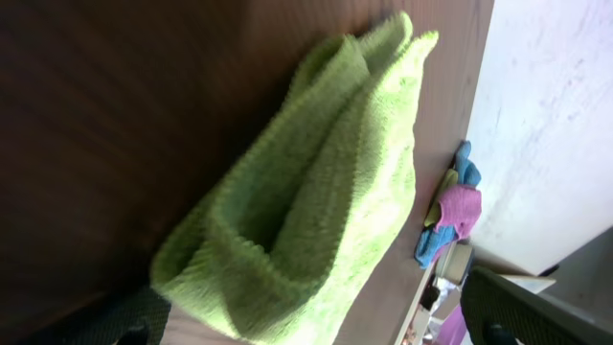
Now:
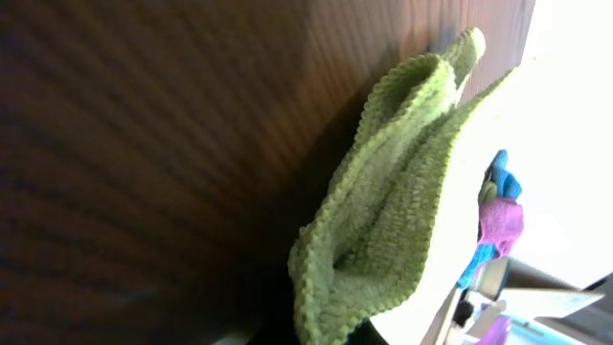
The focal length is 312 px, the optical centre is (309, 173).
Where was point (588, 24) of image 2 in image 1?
[539, 26]
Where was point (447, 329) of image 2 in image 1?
[414, 311]
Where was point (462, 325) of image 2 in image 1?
[428, 308]
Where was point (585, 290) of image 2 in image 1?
[540, 276]
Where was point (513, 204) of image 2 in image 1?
[472, 190]
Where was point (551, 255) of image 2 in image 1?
[511, 243]
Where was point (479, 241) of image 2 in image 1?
[437, 221]
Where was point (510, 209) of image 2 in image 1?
[468, 194]
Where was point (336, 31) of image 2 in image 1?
[269, 11]
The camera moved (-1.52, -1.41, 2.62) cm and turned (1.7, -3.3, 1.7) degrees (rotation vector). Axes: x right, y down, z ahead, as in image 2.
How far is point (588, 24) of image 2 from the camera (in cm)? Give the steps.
Match in image 1: (539, 26)
Lens distortion: small
With the camera's turn undone = (539, 26) rotated by (-1.7, 3.3, -1.7) degrees = (560, 24)
Disparity in x = 560 - 588 = -28 px
Pixels from centre = 560 - 309 = 251 px
Depth = (focal length * move right - pixels from centre * move ahead) / disparity = (312 * (-1.52) - 251 * 2.62) / (-28) = (-474.24 - 657.62) / (-28) = -1131.86 / (-28) = 40.4 cm
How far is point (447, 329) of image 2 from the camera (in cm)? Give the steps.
Match in image 1: (414, 311)
Lens distortion: small
With the camera's turn undone = (414, 311) rotated by (-1.7, 3.3, -1.7) degrees = (440, 322)
Disparity in x = 440 - 447 = -7 px, too small to triangulate
Depth by eye ≈ 106.7 cm
